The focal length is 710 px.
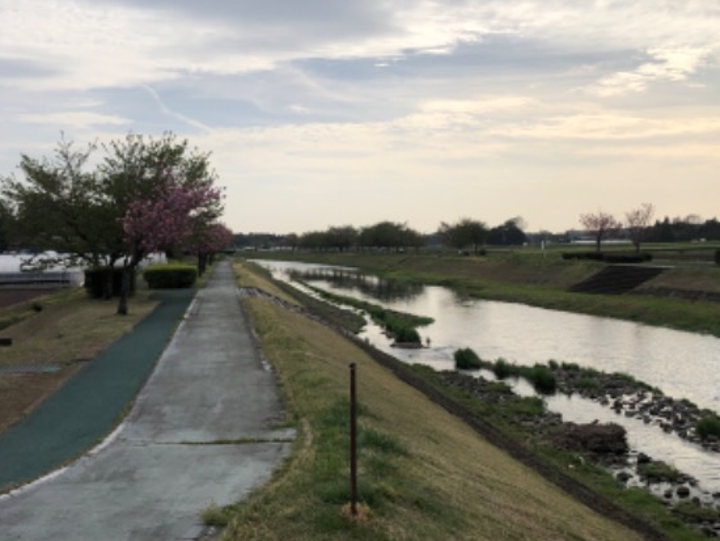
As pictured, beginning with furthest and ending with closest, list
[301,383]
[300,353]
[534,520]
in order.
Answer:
[300,353] > [301,383] > [534,520]

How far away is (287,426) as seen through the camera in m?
11.1

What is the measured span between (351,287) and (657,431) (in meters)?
56.4

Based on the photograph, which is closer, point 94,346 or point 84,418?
point 84,418

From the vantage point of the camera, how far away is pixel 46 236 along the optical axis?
117 ft

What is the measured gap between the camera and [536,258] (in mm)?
72431

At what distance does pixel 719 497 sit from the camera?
12.4m

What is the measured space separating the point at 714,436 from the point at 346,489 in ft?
40.1

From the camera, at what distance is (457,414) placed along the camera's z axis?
18390 millimetres

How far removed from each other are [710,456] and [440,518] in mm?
10215

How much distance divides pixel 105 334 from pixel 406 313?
2552 cm

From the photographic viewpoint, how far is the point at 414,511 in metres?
7.23

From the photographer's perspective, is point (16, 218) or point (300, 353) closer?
point (300, 353)

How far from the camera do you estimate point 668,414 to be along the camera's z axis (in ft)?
60.3

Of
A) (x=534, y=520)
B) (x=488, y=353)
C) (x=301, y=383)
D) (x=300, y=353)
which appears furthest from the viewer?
(x=488, y=353)

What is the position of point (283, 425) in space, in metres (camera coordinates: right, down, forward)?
(-1.18, 2.39, 11.17)

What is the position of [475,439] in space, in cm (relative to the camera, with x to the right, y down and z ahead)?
(245, 357, 1500)

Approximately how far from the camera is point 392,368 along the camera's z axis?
24.4 metres

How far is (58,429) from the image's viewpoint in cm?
1121

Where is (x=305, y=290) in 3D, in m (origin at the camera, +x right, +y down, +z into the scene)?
(-4.87, 1.78, 65.03)

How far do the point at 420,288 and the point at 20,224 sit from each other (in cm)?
4186

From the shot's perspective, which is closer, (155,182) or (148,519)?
(148,519)

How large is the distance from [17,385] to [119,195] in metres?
20.5
